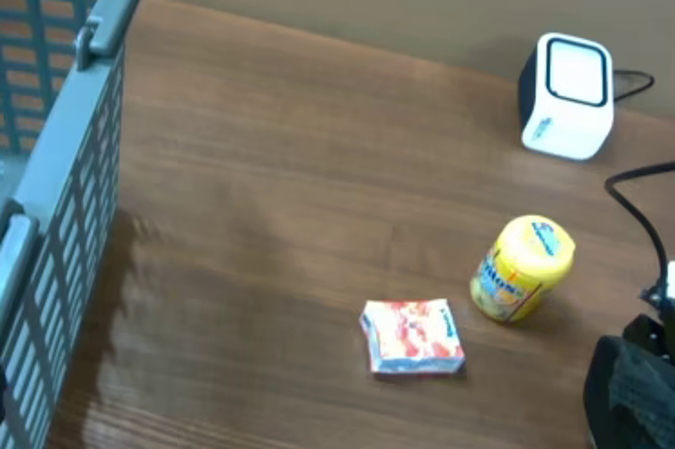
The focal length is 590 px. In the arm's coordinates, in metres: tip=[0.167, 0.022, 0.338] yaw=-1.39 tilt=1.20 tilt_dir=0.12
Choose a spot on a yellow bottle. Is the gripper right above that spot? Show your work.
Yellow bottle: at (523, 268)
Spot straight below the gripper: below the picture
Error right in the picture ≈ 0.227 m
Error up in the picture ≈ 0.212 m
Picture right, in the arm's axes = (cos(yaw), sin(yaw)) = (cos(-1.39), sin(-1.39)) = (0.180, -0.984)
Picture up, in the arm's axes = (-sin(yaw), cos(yaw)) = (0.984, 0.180)
Move = error right × picture right + error up × picture up = 0.227 × (0.180, -0.984) + 0.212 × (0.984, 0.180) = (0.249, -0.185) m
Goal = tip + move = (0.167, 0.022) + (0.249, -0.185) = (0.416, -0.163) m
Distance to move = √(0.249² + (-0.185)²) = 0.310 m
Lined up (within 0.02 m)? 0.310 ≥ 0.02, so no
